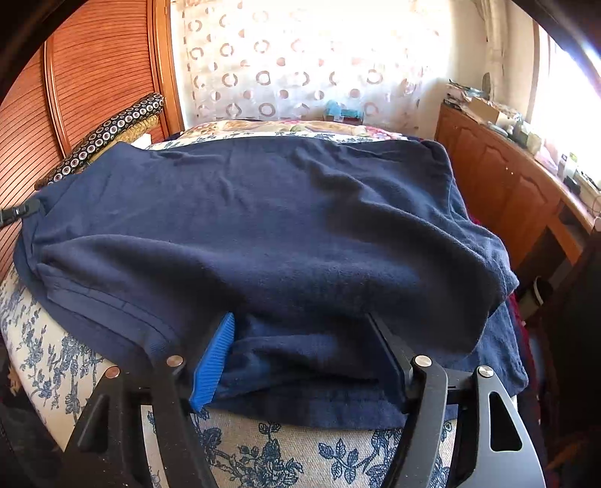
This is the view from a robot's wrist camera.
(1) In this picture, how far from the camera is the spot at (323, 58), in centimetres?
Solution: Approximately 142 centimetres
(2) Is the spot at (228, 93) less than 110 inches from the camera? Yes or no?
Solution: Yes
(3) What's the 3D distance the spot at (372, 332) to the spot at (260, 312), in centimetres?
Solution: Approximately 7 centimetres
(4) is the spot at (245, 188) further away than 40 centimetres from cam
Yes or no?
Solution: No
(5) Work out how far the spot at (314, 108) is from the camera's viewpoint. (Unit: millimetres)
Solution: Approximately 1772 millimetres
